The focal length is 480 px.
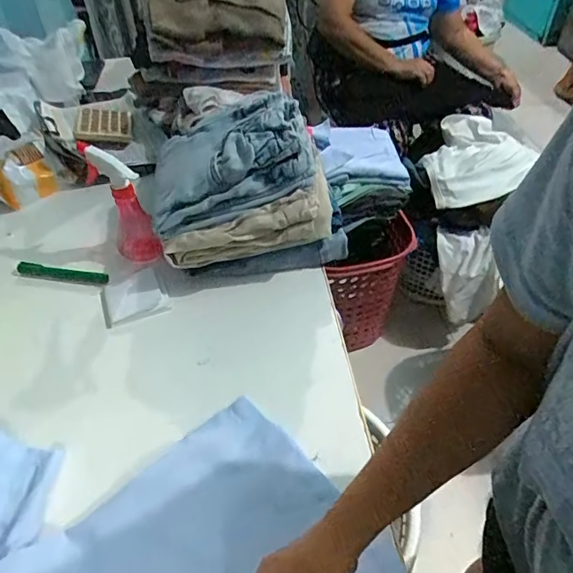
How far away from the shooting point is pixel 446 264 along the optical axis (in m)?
1.25

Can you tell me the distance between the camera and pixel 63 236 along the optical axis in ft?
2.72

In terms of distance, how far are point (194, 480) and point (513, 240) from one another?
1.255 feet

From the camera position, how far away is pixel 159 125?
3.230 ft

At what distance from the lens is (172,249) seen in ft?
2.10

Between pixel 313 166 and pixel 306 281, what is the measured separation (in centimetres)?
17.0

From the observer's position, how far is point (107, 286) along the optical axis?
702 mm

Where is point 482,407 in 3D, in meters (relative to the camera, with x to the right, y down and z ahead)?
(0.154, 0.095, 0.373)

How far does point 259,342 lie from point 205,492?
22.1cm

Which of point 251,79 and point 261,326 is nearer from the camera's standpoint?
point 261,326

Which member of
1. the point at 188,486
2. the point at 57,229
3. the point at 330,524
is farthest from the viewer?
the point at 57,229

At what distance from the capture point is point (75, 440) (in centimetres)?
56.9

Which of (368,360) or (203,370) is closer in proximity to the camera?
(203,370)

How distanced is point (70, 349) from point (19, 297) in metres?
0.14

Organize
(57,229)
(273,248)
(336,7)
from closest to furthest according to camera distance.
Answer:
(273,248)
(57,229)
(336,7)

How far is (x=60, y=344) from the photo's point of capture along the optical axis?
0.65m

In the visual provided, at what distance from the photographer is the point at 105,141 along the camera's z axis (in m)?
0.96

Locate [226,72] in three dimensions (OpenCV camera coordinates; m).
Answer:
(-0.112, -0.398, 0.885)

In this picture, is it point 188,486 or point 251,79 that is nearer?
point 188,486

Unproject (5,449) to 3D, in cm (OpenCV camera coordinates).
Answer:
(-31.1, 18.1, 52.8)

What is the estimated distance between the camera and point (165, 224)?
0.63 meters

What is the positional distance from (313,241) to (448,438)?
0.37 metres

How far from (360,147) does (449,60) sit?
2.200 ft
